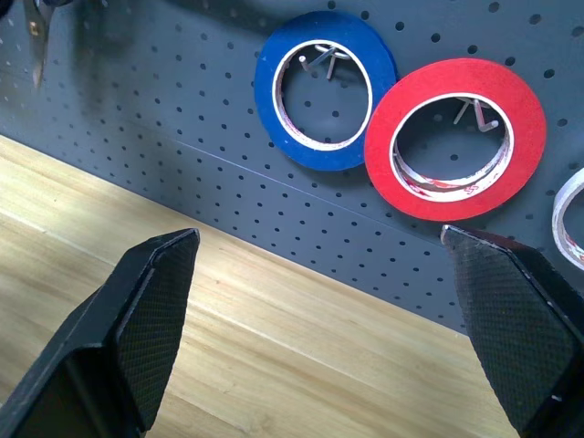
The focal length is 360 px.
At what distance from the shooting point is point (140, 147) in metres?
0.410

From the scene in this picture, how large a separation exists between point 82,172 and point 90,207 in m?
0.062

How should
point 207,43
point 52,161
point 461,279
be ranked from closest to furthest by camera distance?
point 461,279 < point 207,43 < point 52,161

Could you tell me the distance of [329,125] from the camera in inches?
11.36

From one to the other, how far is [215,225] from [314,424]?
0.223 m

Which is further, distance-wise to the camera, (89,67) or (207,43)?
(89,67)

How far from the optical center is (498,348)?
0.249ft

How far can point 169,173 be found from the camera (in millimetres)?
419

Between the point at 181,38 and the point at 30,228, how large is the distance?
0.259 meters

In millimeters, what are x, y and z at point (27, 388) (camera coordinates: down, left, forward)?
(25, 39, 53)

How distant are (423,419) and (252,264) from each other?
0.701 ft

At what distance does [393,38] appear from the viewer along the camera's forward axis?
0.230m

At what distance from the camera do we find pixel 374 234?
357mm

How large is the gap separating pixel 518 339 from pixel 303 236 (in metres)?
0.308

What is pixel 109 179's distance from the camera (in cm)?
45.2

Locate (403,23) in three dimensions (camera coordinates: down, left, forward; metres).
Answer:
(-0.124, -0.075, 0.225)

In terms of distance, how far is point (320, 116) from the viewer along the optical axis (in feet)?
0.938

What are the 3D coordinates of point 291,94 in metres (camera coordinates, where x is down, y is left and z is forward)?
(-0.098, -0.004, 0.282)

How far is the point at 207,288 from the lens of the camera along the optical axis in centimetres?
36.1

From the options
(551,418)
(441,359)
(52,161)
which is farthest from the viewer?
(52,161)

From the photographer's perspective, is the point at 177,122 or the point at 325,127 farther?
the point at 177,122

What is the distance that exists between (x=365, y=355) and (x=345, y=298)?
62mm

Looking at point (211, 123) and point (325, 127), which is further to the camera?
point (211, 123)
